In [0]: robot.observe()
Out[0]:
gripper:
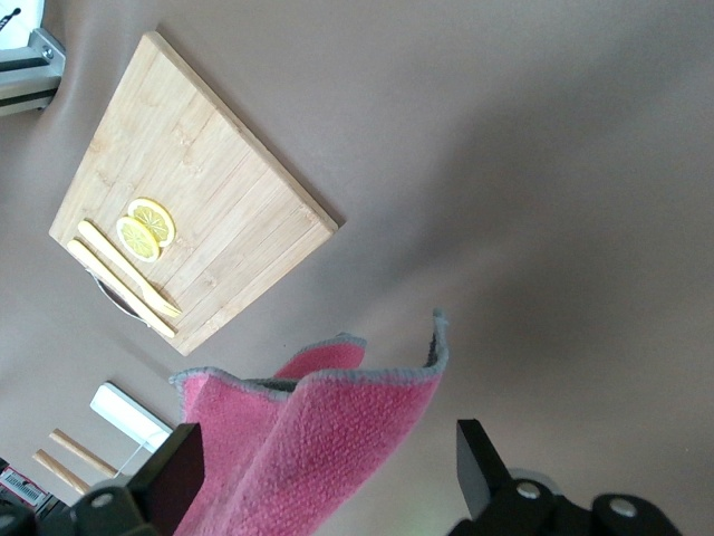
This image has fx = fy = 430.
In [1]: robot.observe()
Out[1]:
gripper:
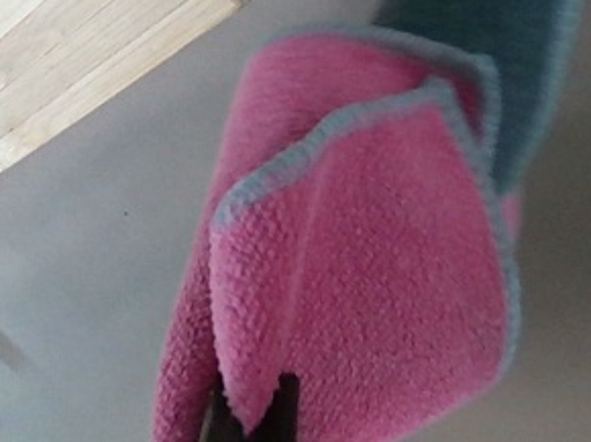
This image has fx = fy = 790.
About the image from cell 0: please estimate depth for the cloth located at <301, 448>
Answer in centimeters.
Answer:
16.0 centimeters
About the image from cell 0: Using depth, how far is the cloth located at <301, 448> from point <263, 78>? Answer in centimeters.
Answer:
31.9 centimeters
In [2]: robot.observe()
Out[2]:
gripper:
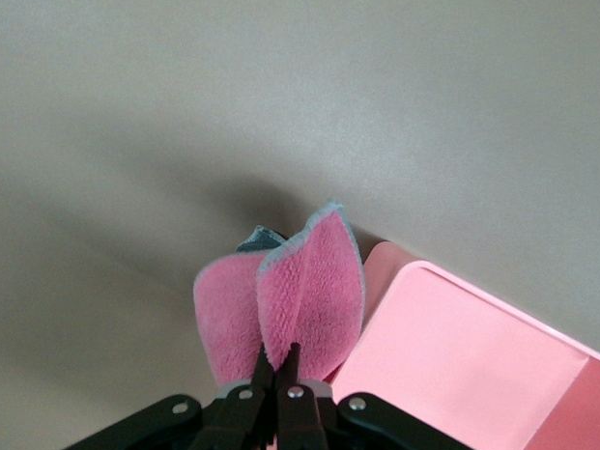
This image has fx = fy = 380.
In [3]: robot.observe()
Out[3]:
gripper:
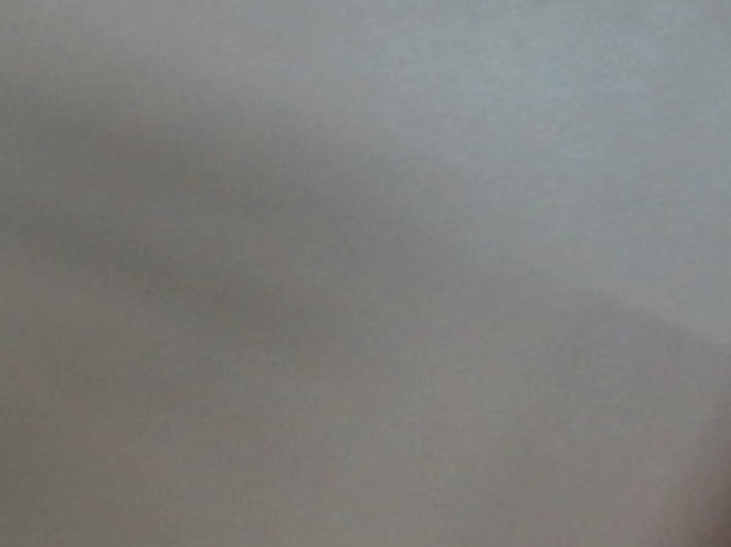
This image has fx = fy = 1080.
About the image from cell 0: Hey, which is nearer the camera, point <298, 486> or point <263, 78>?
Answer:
point <298, 486>
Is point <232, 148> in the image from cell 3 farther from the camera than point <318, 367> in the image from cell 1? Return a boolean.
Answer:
true
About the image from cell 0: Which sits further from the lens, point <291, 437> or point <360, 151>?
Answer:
point <360, 151>
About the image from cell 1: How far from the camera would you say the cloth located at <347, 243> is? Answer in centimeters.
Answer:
17.8 centimeters
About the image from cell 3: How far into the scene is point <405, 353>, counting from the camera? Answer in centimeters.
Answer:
53.5 centimeters
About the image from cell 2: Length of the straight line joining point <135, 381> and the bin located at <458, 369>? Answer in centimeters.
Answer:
29.1 centimeters
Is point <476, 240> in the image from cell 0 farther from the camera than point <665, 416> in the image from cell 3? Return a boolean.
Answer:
false
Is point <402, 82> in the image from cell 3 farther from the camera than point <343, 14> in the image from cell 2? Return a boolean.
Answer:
true
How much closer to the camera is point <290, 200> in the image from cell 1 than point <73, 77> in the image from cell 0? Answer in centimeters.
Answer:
28.0 centimeters
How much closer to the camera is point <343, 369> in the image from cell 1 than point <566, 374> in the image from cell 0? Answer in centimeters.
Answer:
25.3 centimeters
